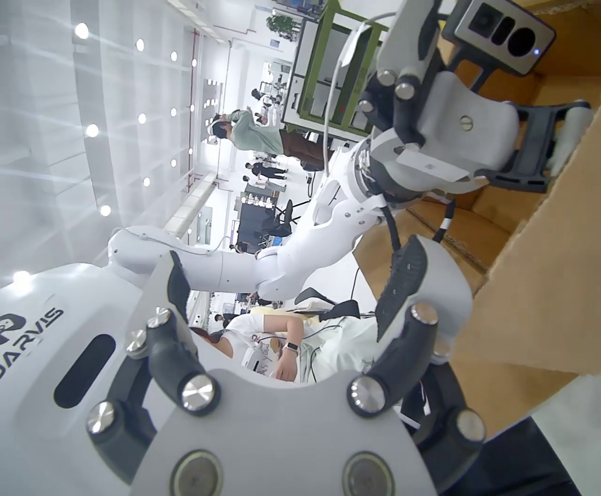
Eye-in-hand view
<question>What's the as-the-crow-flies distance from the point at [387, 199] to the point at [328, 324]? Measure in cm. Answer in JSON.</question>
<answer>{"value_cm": 89}</answer>
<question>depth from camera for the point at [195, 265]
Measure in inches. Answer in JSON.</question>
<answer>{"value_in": 17}</answer>
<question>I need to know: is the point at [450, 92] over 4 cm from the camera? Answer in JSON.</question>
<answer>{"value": true}</answer>
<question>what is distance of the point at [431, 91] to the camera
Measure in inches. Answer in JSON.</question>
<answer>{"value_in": 4}</answer>
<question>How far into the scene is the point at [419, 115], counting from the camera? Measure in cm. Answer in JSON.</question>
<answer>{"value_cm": 11}</answer>
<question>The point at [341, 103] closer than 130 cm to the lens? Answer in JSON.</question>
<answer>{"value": false}</answer>
